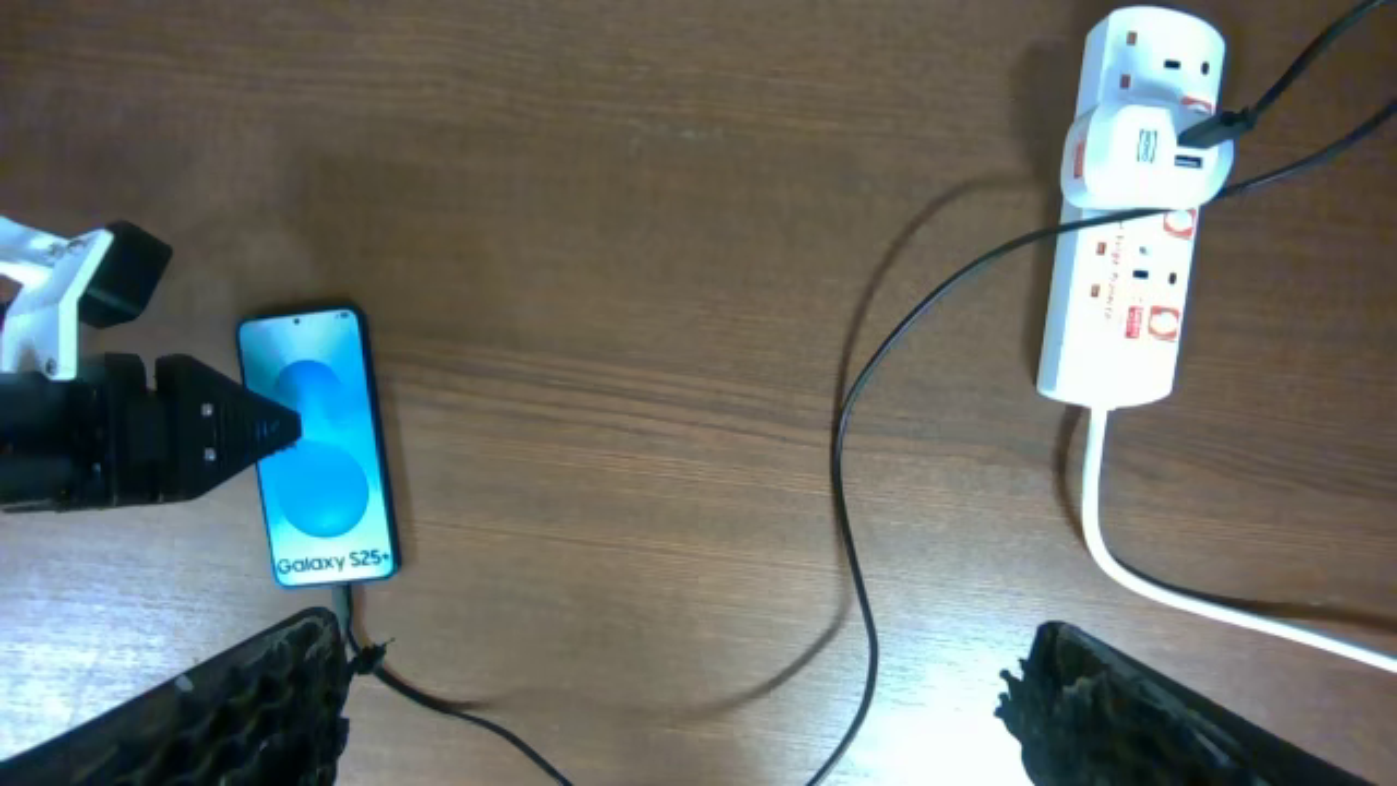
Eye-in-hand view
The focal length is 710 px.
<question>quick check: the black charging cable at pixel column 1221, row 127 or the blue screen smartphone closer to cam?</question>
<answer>black charging cable</answer>
